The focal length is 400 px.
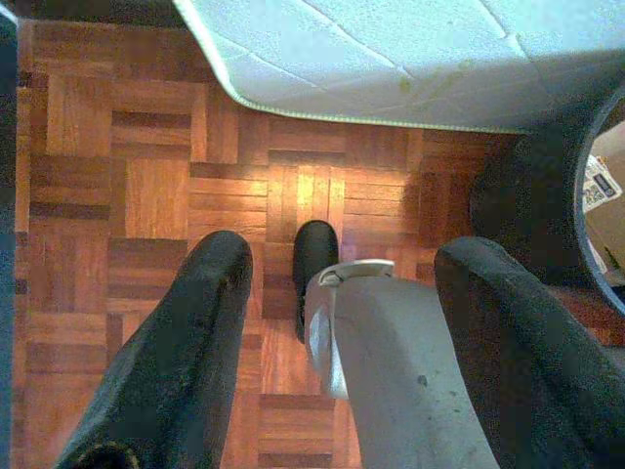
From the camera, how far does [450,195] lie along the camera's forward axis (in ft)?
2.097

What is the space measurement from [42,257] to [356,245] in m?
0.502

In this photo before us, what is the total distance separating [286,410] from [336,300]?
17.60 inches

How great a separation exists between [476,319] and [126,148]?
650 millimetres

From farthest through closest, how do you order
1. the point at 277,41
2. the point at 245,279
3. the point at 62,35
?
the point at 62,35 > the point at 277,41 > the point at 245,279

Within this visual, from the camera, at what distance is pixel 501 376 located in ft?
0.237

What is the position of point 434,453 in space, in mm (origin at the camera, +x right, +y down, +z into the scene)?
(31, 57, 102)

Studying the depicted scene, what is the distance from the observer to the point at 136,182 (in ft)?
2.052

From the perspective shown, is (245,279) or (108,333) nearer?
(245,279)

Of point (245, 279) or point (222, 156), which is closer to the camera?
point (245, 279)

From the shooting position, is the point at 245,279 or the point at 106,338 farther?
the point at 106,338

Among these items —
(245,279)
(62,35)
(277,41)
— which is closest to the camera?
(245,279)

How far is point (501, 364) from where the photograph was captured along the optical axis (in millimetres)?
72

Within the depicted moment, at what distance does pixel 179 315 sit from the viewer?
2.63 inches

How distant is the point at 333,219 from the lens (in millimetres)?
639

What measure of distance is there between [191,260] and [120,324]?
2.083 ft

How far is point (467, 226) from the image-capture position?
25.45 inches

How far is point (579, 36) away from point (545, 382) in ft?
1.205

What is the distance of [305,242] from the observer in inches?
24.24

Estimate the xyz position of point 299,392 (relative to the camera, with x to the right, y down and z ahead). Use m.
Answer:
(-0.027, 0.260, 0.653)

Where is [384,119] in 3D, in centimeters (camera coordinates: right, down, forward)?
(10.8, -17.9, 62.5)

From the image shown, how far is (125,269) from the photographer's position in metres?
0.632

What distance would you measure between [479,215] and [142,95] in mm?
552
